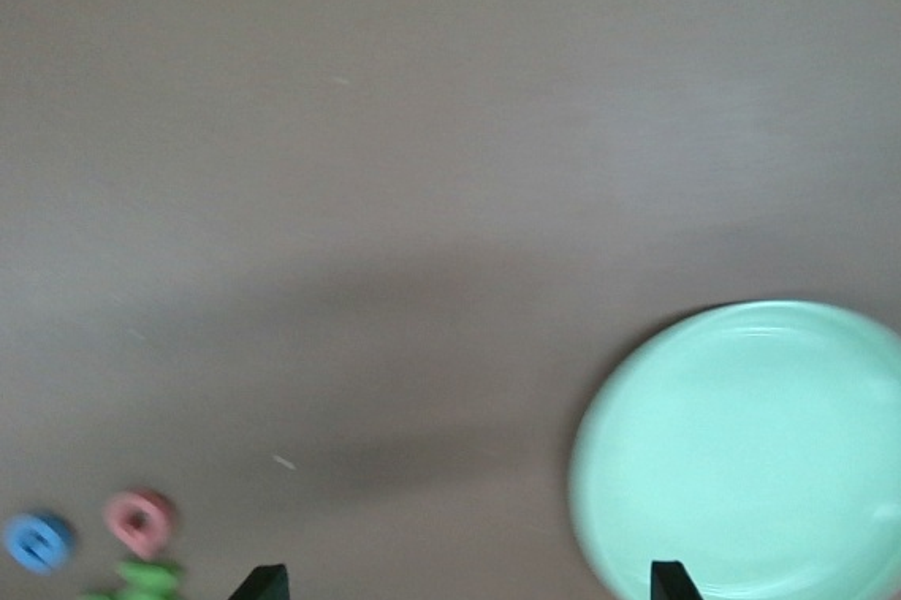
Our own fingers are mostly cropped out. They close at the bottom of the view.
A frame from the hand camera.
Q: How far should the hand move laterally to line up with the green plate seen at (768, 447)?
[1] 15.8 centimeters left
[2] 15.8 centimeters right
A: [2] 15.8 centimeters right
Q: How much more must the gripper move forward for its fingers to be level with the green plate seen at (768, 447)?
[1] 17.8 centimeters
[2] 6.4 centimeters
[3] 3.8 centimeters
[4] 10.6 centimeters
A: [1] 17.8 centimeters
